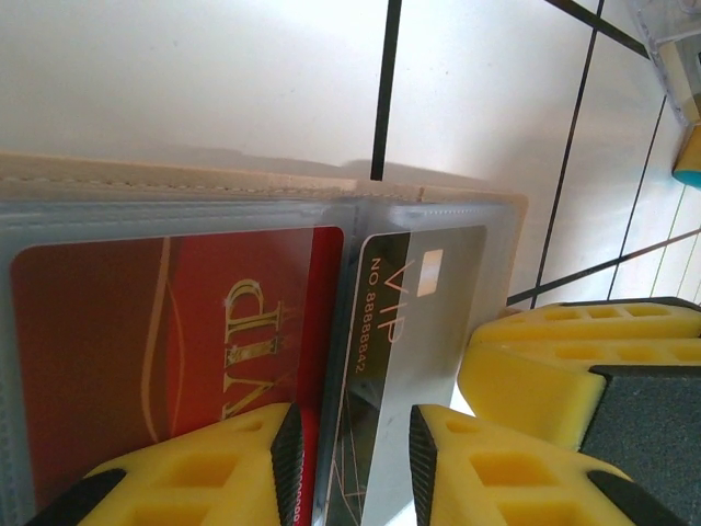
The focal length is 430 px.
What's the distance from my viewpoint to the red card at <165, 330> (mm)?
67 mm
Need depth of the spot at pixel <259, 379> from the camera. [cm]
8.3 cm
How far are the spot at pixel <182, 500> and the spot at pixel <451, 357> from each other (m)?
0.087 m
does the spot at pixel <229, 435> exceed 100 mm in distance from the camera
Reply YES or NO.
NO
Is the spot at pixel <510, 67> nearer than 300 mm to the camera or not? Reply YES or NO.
YES
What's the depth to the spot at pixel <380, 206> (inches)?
3.5 in
